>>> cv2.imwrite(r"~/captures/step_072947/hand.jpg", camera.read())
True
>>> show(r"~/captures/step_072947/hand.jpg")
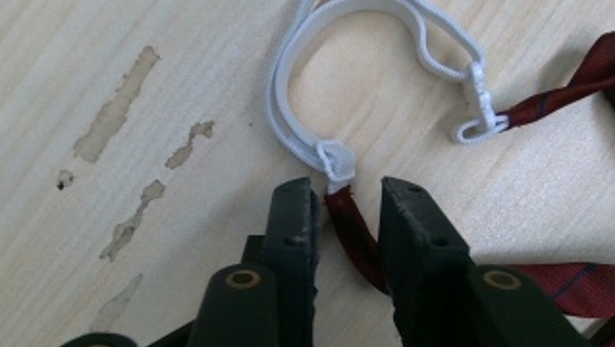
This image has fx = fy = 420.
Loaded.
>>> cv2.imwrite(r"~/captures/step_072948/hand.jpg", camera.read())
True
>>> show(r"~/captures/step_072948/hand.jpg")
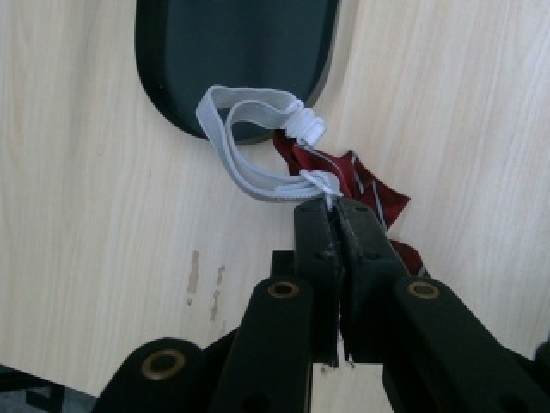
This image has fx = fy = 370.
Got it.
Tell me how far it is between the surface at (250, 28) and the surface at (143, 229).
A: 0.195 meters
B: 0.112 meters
A
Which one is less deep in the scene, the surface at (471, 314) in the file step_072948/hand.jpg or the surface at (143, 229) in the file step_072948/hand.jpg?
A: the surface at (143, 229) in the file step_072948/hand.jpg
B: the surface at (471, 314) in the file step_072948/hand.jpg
B
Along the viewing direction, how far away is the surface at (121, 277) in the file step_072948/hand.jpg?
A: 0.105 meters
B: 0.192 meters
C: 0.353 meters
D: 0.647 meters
C
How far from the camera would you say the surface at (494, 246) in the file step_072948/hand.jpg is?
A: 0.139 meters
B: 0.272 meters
B
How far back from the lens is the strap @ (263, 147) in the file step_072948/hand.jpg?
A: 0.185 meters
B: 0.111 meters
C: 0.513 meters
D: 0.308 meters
D
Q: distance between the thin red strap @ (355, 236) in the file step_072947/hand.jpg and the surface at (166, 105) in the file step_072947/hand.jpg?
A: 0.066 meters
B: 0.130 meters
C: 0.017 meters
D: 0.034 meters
A
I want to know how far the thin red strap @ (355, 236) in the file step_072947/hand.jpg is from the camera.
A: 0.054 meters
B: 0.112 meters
B
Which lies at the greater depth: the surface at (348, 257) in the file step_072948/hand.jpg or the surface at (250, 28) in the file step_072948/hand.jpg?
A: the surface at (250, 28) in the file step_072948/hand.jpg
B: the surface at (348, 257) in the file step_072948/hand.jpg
A
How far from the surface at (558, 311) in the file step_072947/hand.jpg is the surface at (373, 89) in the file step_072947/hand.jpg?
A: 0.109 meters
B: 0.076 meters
B
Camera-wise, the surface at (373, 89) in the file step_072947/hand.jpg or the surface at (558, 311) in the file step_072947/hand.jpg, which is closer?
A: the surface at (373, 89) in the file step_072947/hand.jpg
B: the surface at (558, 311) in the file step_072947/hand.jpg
B
